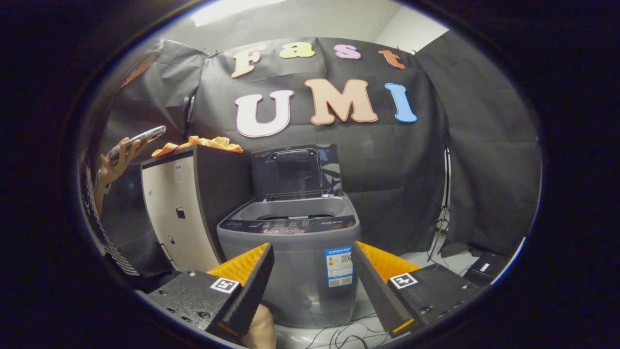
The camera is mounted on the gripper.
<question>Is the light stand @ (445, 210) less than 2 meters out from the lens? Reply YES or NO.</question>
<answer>YES</answer>
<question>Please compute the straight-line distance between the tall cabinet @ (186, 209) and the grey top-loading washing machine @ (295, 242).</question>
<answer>approximately 0.318 meters</answer>
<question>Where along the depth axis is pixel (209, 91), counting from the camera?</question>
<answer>approximately 0.643 meters</answer>
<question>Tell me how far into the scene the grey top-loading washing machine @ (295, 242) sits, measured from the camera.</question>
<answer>approximately 0.319 meters</answer>
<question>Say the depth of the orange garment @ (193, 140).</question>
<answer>approximately 0.336 meters</answer>
